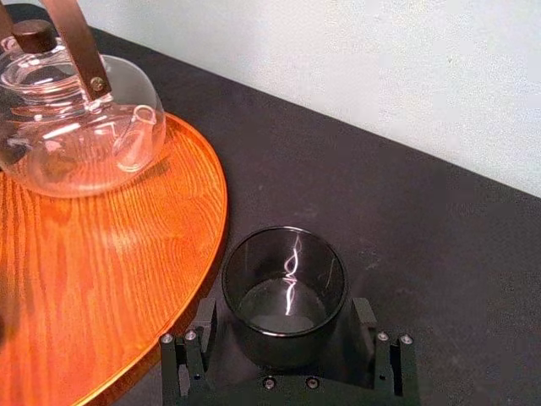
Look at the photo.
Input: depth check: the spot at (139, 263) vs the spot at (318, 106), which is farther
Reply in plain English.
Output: Of the spot at (139, 263) and the spot at (318, 106), the one sitting further away is the spot at (318, 106).
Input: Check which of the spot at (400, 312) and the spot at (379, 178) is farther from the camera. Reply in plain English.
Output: Given the spot at (400, 312) and the spot at (379, 178), the farther one from the lens is the spot at (379, 178).
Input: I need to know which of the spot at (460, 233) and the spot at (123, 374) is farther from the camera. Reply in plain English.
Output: In this photo, of the spot at (460, 233) and the spot at (123, 374), the more distant one is the spot at (460, 233).
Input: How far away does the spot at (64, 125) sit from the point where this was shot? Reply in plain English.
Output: From the viewpoint of this photo, the spot at (64, 125) is 24.4 cm away.
